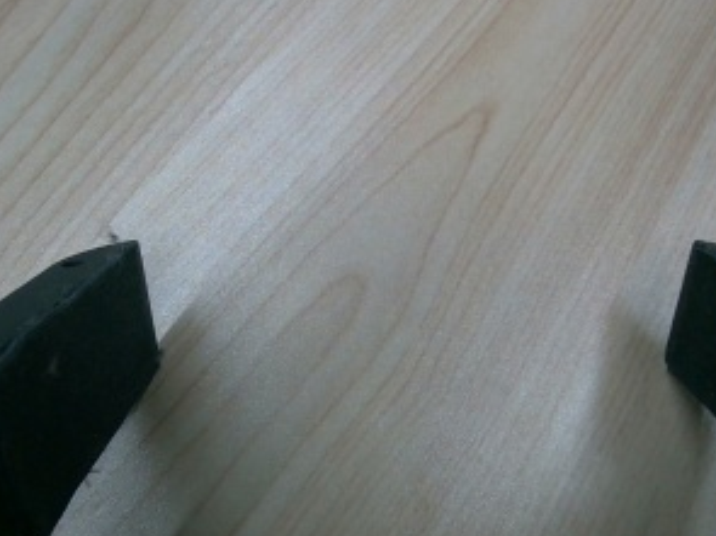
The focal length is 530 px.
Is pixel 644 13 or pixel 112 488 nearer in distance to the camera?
pixel 112 488

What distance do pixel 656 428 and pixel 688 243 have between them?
0.04 m

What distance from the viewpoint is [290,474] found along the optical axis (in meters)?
0.09

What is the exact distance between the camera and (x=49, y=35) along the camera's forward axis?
0.413 ft

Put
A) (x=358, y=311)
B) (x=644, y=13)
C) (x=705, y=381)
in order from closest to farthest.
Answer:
(x=705, y=381) → (x=358, y=311) → (x=644, y=13)

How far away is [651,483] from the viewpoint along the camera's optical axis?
86mm

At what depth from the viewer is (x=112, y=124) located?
0.379 feet

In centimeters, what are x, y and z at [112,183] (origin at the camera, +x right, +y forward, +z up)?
(-5.1, 11.0, 1.8)

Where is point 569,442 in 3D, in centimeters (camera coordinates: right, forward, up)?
(3.6, 8.9, -3.0)

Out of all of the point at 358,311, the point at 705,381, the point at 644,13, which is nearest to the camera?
the point at 705,381

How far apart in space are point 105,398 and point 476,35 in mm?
110

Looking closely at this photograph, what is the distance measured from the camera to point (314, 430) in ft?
0.30

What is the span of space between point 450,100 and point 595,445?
76 mm

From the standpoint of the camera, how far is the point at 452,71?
0.12 m

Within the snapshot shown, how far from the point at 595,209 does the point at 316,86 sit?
0.07 meters

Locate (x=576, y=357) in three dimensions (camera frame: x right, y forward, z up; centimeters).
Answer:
(4.0, 9.4, -1.6)

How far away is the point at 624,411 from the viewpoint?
91 mm

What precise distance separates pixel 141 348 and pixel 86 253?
16 mm

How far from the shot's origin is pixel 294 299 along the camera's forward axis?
0.10 m

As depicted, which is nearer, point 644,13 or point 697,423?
point 697,423

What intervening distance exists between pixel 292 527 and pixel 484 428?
3.6 cm

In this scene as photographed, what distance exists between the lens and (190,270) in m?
0.10
